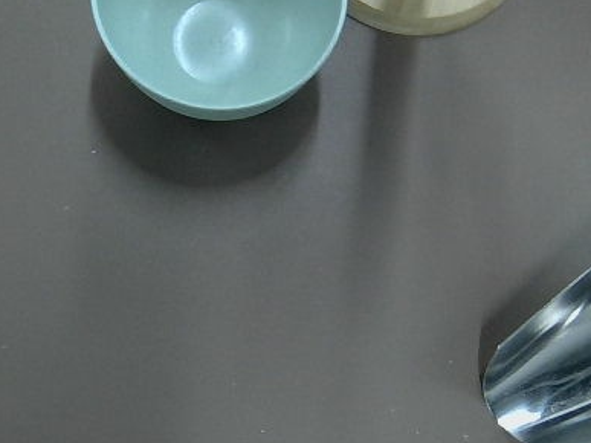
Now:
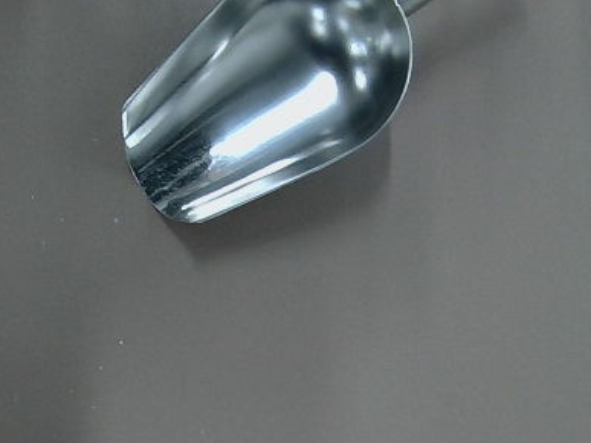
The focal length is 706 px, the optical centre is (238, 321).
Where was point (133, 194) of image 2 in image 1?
[481, 413]
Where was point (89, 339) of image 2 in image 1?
out of view
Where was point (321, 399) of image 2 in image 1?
out of view
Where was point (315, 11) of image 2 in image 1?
out of view
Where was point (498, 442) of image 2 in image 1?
out of view
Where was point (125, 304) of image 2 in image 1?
out of view
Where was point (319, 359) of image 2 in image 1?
out of view
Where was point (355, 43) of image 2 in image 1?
out of view
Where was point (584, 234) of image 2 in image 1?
out of view
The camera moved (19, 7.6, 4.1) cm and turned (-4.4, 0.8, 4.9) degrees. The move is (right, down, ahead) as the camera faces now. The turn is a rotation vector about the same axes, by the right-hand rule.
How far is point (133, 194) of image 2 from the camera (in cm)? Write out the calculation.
Match in image 1: (481, 413)
Lens distortion: small
Without the rotation = (481, 413) rotated by (4.4, -0.8, -4.9) degrees = (473, 338)
Parallax in x = 473 - 133 = 340 px
Pixels from centre = 473 - 238 = 235 px
Depth = (focal length * move right - pixels from centre * move ahead) / parallax = (706 * 19 - 235 * 4.1) / 340 = (13414 - 963.5) / 340 = 12450.5 / 340 = 36.6 cm
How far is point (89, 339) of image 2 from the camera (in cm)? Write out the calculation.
Match in image 1: out of view, so can't triangulate
Depth ≈ 35.9 cm
